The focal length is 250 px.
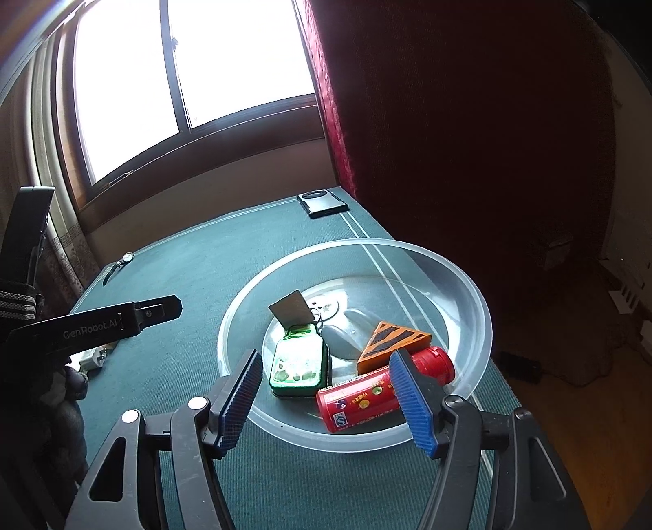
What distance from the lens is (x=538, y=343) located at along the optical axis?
0.791 meters

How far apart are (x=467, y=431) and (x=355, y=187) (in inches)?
20.93

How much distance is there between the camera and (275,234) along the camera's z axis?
42.7 centimetres

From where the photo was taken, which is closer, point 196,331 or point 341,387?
point 341,387

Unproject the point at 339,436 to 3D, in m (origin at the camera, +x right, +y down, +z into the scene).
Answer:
(0.006, 0.081, 0.119)

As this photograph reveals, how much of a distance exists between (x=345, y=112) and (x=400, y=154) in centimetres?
15.1

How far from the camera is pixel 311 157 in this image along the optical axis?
69.6 cm

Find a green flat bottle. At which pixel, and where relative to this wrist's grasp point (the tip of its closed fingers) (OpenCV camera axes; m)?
(300,358), offset (-0.022, 0.018, 0.057)

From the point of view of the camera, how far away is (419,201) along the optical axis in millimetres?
542

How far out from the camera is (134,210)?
0.666 m

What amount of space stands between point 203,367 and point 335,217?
336 mm

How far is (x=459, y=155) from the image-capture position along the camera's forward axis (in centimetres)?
48.9

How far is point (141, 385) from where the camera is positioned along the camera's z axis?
0.201 metres

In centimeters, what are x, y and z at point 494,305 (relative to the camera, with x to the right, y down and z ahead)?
(62.1, 6.7, 78.1)

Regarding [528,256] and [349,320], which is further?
[528,256]

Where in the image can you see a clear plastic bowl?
(469, 285)

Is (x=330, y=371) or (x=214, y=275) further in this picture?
(x=214, y=275)

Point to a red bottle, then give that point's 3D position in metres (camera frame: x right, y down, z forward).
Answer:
(367, 397), at (0.024, 0.067, 0.141)

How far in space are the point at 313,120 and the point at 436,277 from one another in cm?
64.4

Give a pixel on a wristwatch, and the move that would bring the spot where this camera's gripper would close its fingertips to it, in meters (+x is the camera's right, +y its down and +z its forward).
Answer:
(120, 263), offset (-0.551, -0.100, 0.371)

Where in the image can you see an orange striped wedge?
(393, 340)

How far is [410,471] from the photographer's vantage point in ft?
0.397

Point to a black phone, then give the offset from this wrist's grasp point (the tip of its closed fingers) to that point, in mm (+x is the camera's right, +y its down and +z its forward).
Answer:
(322,202), offset (-11, -212, 371)
